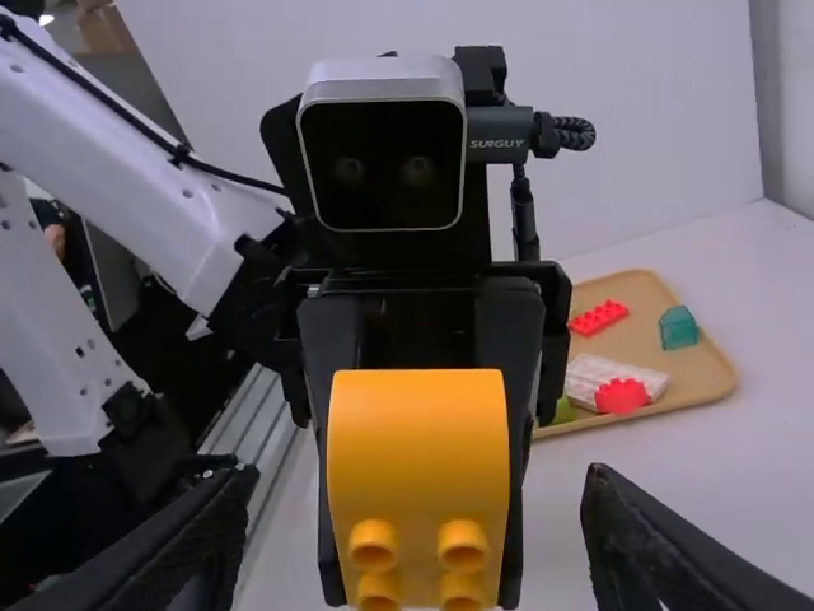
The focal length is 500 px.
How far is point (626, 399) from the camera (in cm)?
44.6
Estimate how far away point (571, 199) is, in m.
0.746
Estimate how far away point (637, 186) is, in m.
0.732
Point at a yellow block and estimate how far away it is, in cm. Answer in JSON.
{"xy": [416, 435], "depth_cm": 8.5}
